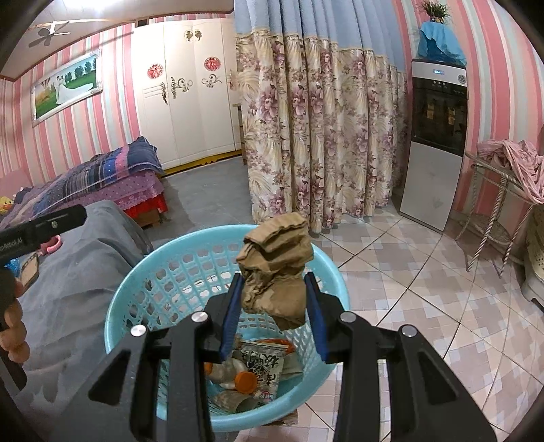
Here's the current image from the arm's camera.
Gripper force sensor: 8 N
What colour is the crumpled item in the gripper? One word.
Brown
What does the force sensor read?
The gripper force sensor reads 8 N.
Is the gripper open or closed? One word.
Closed
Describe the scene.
A black gripper holds a crumpled brown item over a round basket with a few wrappers and other bits inside. Around it is a room with a tiled floor, striped walls, a floral curtain and a white cupboard. A surface with a grey cover is on the left, and a tall dark-fronted appliance stands at the back right.
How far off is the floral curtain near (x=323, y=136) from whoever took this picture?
Around 80.8 cm
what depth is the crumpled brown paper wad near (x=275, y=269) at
Around 10.2 cm
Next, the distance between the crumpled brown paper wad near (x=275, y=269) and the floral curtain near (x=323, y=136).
Around 83.2 cm
